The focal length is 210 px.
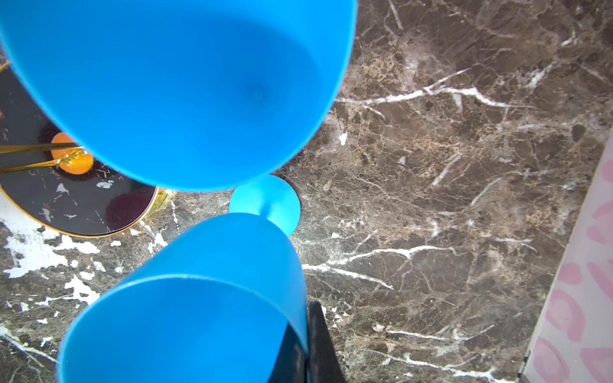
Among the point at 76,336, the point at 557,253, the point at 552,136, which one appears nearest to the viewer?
the point at 76,336

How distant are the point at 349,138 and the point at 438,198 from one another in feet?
0.401

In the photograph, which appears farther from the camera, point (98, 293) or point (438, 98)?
point (98, 293)

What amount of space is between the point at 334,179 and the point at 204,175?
17.8 cm

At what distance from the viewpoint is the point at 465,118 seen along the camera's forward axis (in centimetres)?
22.4

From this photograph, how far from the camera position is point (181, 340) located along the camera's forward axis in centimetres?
10.6

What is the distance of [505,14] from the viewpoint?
0.204 m

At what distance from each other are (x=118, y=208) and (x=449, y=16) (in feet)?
1.179

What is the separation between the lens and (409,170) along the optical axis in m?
0.233

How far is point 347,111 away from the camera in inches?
8.51

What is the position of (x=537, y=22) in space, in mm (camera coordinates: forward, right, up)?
(207, 226, 153)

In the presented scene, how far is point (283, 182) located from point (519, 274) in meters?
0.319

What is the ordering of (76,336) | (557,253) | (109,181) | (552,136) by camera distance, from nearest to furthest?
(76,336), (109,181), (552,136), (557,253)

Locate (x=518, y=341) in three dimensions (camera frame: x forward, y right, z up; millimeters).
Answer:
(299, 299, -195)

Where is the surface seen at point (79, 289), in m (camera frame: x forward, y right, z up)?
(0.246, -0.259, -0.104)

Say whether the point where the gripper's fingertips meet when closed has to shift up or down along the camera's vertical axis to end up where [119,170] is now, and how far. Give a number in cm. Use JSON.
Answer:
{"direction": "up", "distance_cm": 5.6}

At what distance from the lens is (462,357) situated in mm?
300

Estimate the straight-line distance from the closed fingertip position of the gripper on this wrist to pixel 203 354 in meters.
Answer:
0.061

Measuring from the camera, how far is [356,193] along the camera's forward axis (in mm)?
236

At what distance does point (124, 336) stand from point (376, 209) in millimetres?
222

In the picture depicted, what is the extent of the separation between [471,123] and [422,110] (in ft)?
0.184

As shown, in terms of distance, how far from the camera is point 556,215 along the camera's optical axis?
25.6cm

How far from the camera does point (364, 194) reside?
0.778ft

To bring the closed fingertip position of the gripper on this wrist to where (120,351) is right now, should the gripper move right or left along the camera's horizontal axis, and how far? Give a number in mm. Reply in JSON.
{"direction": "left", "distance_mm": 70}

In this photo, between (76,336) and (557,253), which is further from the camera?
(557,253)

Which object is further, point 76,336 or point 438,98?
point 438,98

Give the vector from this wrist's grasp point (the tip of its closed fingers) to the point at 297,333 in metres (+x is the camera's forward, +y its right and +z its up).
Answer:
(-0.028, -0.003, 0.009)
